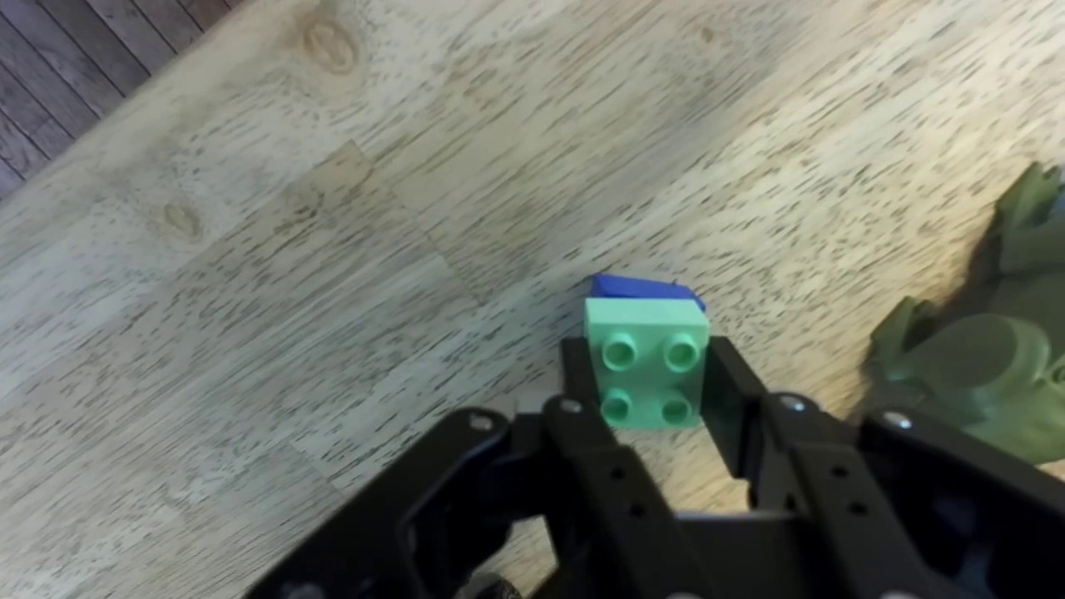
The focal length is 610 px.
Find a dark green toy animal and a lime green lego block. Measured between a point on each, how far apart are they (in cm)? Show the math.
Dark green toy animal: pixel (983, 365), depth: about 17.0 cm
Lime green lego block: pixel (648, 378), depth: about 16.2 cm
Offset across the image: about 9.5 cm
Depth offset = 17.0 - 16.2 = 0.8 cm
Straight-line distance = sqrt(offset across the image^2 + depth offset^2) = sqrt(9.5^2 + 0.8^2) = 9.5 cm
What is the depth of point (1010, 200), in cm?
19.0
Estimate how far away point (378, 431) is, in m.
0.20
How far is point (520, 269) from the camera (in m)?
0.19
